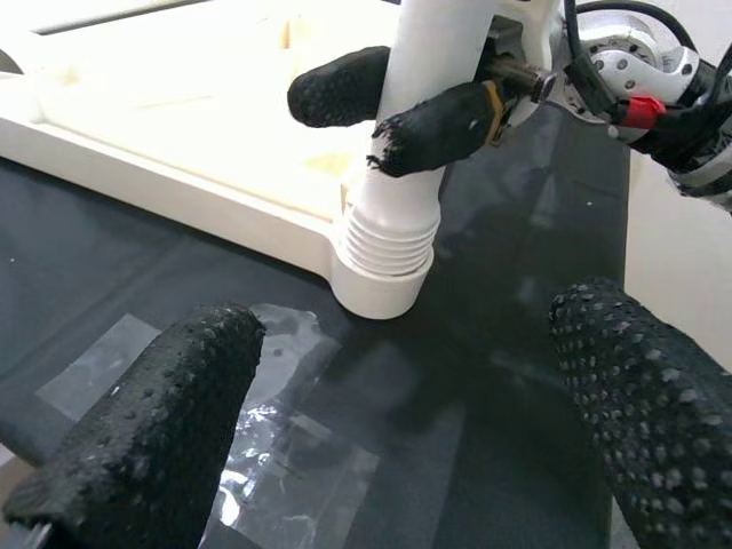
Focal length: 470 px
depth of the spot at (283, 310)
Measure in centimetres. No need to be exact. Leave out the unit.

27

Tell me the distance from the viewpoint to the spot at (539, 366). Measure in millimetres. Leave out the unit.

263

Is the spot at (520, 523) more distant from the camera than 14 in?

no

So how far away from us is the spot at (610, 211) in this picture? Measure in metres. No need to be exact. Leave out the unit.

0.39

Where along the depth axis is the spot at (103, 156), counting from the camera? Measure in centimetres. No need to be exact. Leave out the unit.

30

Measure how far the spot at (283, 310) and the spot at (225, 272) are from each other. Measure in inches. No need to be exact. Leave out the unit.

2

